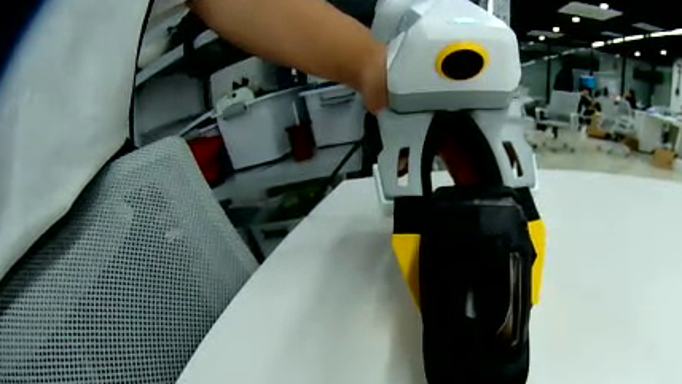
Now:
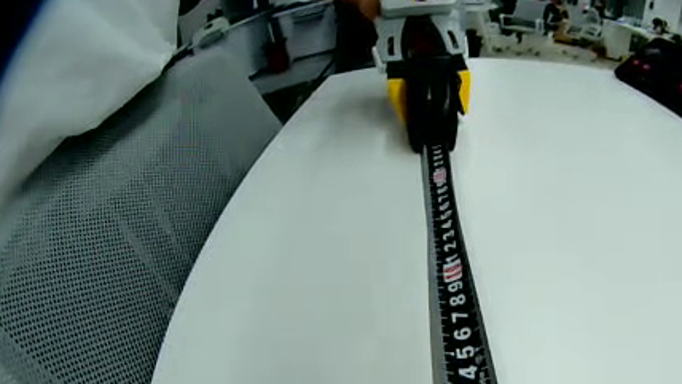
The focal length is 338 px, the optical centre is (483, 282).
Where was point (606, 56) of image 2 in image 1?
[638, 150]
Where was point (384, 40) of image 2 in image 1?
[392, 154]
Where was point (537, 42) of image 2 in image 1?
[572, 137]
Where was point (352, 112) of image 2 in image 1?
[347, 260]
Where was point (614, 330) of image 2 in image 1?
out of view
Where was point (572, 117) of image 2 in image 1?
[677, 286]
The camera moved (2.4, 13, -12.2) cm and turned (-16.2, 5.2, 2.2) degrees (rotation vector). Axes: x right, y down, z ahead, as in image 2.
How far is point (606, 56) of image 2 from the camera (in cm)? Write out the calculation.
In image 1: (638, 150)
Lens distortion: too large to triangulate
Estimated depth ≈ 372.4 cm
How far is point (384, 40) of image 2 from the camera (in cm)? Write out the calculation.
In image 1: (392, 154)
Lens distortion: too large to triangulate
Estimated depth ≈ 28.5 cm
